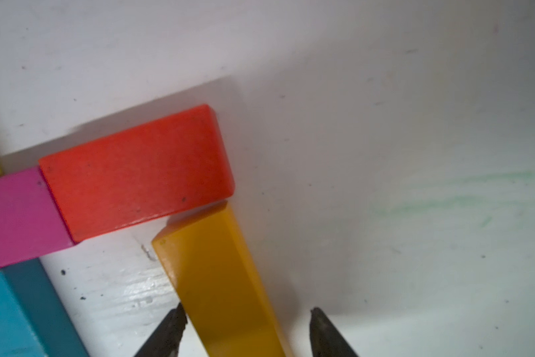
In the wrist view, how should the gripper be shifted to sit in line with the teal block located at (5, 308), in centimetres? left 9.1; up 1.3
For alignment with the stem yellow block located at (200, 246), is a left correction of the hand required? Yes.
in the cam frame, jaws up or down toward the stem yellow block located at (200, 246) up
